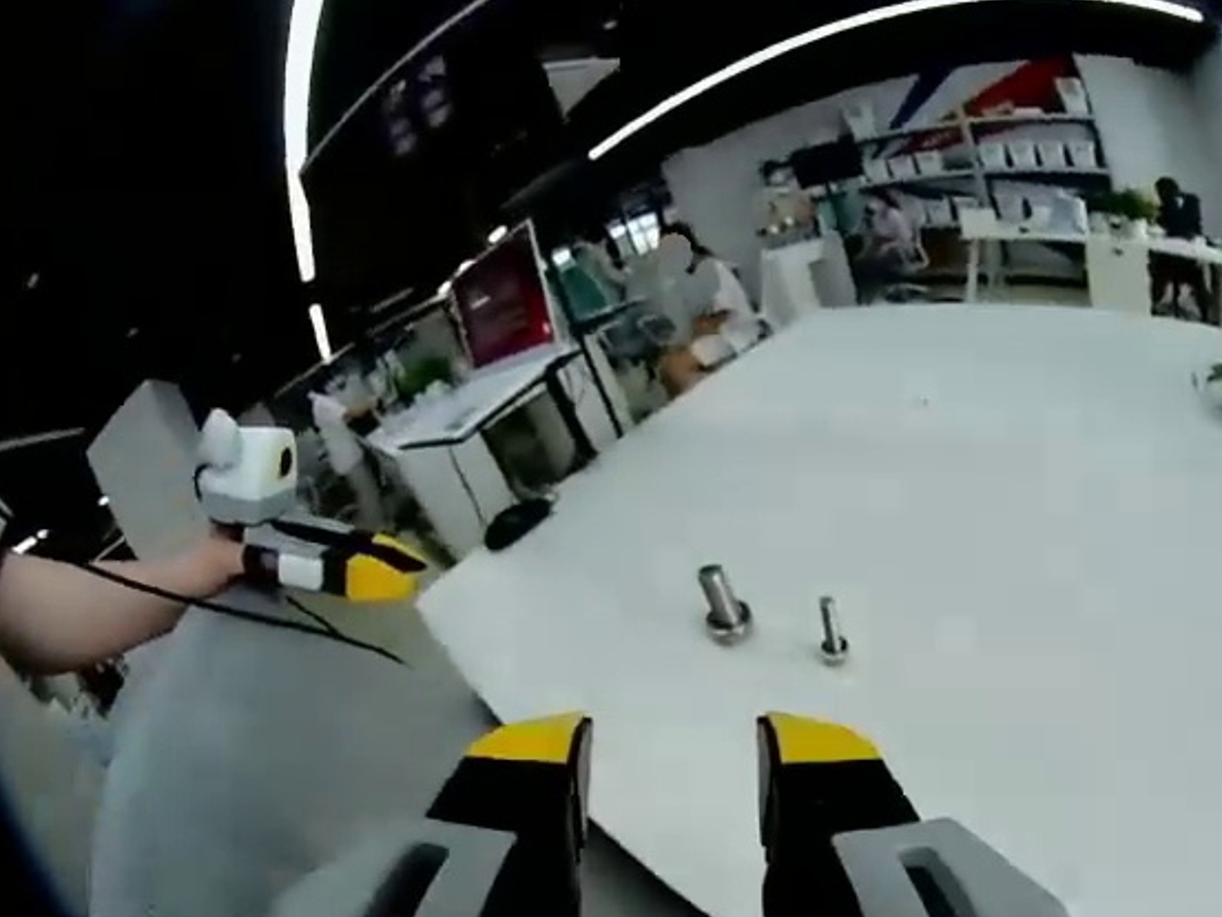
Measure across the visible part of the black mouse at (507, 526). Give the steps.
True span ≈ 11.2 cm
Opposite edges: (485, 544), (545, 499)
Span in the image = √((545 − 485)² + (544 − 499)²) = 75 px
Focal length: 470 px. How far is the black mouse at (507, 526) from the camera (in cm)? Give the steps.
Distance from the camera = focal length × true span ÷ span in the image = 470 × 11.2 ÷ 75 = 70.2 cm
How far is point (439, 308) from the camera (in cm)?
452.0
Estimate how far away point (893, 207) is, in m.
3.546
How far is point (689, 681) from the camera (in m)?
0.337
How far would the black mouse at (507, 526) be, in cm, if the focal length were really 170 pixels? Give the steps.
Distance from the camera = focal length × true span ÷ span in the image = 170 × 11.2 ÷ 75 = 25.4 cm
